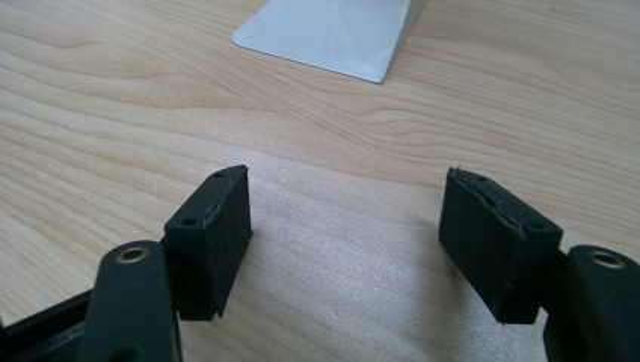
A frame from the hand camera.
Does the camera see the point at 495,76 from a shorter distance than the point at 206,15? yes
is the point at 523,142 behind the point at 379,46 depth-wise no
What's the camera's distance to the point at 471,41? 17.5 cm
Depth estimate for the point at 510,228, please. 6.6 cm
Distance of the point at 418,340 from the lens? 8.9 cm
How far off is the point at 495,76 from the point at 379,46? 5.8 cm
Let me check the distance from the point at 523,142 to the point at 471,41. 7.3 cm
